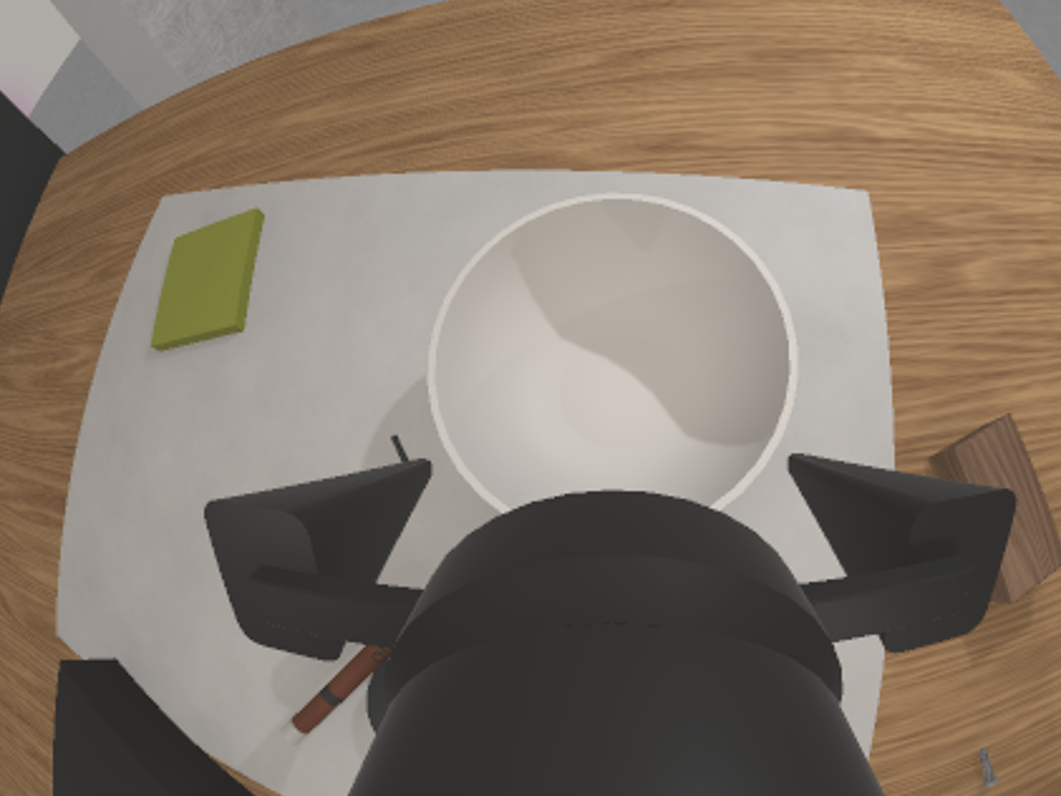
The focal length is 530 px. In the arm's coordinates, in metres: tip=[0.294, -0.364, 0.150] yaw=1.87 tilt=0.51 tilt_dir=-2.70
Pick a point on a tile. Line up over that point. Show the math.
Tile: at (207, 283)
Where the gripper would land: (623, 490)
Gap right in the picture ≈ -0.262 m
Gap up in the picture ≈ 0.117 m
Picture right, in the arm's axes = (cos(yaw), sin(yaw)) = (cos(1.87), sin(1.87)) = (-0.295, 0.956)
Picture up, in the arm's axes = (-sin(yaw), cos(yaw)) = (-0.956, -0.295)
Move = gap right · picture right + gap up · picture up = -0.262 · (-0.295, 0.956) + 0.117 · (-0.956, -0.295) = (-0.035, -0.285) m
Target = tip + move = (0.294, -0.364) + (-0.035, -0.285) = (0.259, -0.649) m
Length of the move = √((-0.035)² + (-0.285)²) = 0.287 m
Lined up already (within 0.02 m)? 0.287 ≥ 0.02, so no
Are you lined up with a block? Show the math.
Block: at (1032, 522)
Where the gripper would land: (623, 490)
Gap right in the picture ≈ 0.178 m
Gap up in the picture ≈ -0.035 m
Picture right, in the arm's axes = (cos(yaw), sin(yaw)) = (cos(1.87), sin(1.87)) = (-0.295, 0.956)
Picture up, in the arm's axes = (-sin(yaw), cos(yaw)) = (-0.956, -0.295)
Move = gap right · picture right + gap up · picture up = 0.178 · (-0.295, 0.956) + (-0.035) · (-0.956, -0.295) = (-0.019, 0.180) m
Target = tip + move = (0.294, -0.364) + (-0.019, 0.180) = (0.275, -0.184) m
Length of the move = √((-0.019)² + 0.180²) = 0.181 m
Lined up (within 0.02 m)? 0.181 ≥ 0.02, so no
